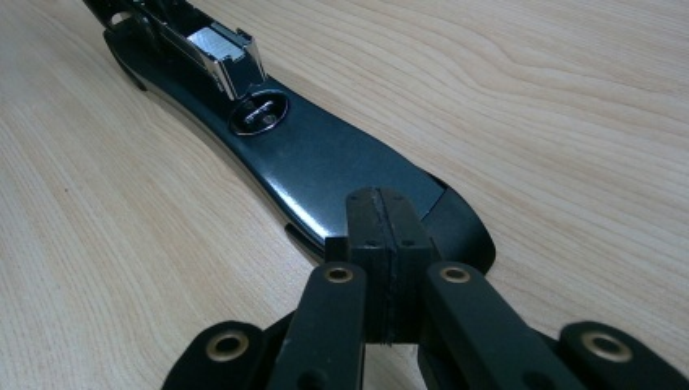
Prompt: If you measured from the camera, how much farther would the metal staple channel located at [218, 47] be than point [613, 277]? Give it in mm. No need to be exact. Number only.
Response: 20

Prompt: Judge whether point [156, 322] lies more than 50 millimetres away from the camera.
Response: Yes.

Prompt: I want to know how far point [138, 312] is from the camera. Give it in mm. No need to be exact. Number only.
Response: 125

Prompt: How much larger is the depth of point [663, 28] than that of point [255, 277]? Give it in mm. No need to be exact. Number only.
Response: 50

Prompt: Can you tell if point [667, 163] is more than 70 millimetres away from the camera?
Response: Yes.

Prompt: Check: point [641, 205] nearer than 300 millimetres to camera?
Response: Yes.

